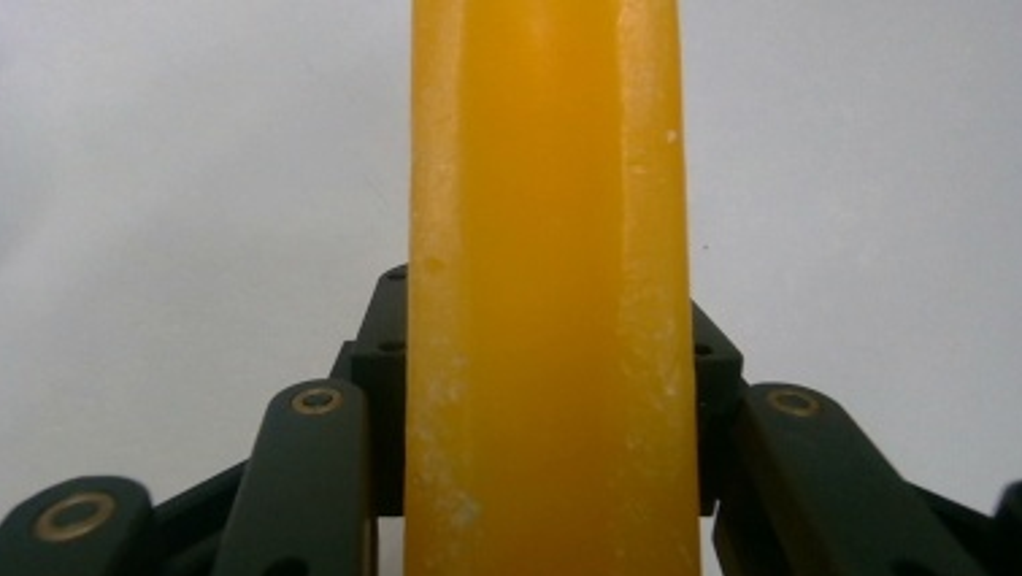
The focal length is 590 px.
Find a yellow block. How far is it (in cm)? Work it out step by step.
Position in the image: (552, 496)
Opposite edges: (409, 324), (688, 324)
Size in pixels = 688 - 409 = 279 px
Real size ≈ 3.5 cm
Depth = focal length * real size / size in pixels = 590 * 3.5 / 279 = 7.4 cm
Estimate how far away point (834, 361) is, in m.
0.187
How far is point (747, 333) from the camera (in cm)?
18.6
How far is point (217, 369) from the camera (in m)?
0.164
